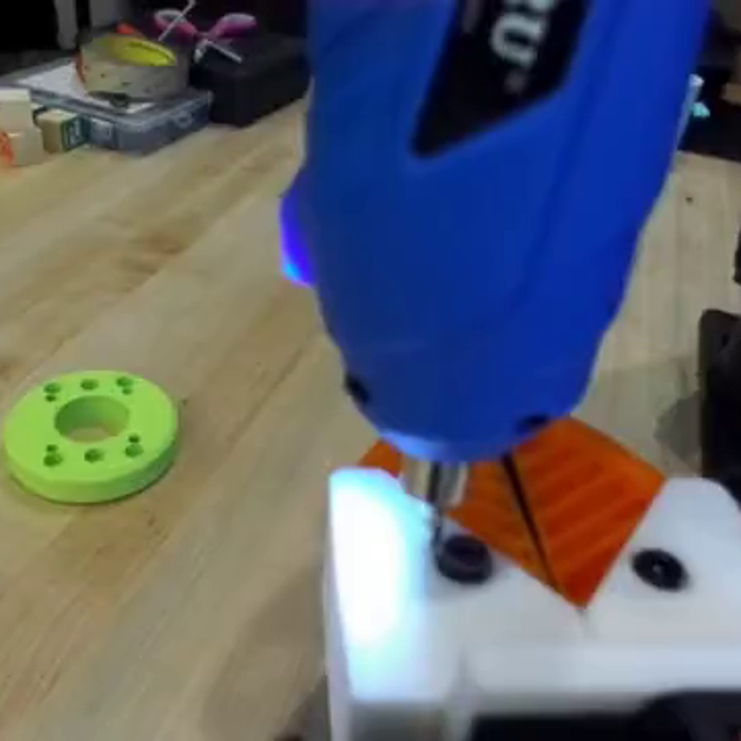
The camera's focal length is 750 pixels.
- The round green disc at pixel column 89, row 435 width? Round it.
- 9 cm
